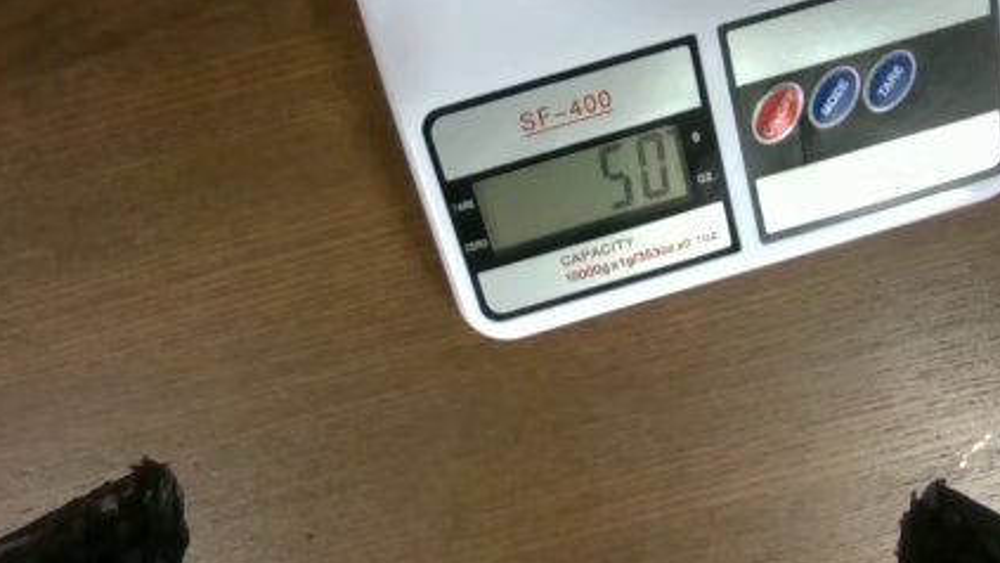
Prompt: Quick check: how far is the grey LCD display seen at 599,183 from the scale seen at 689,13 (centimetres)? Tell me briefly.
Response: Estimated: 4.5 centimetres.

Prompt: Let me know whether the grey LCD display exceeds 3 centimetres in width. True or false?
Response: false

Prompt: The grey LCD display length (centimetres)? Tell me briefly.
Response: Around 5.2 centimetres, longest side.

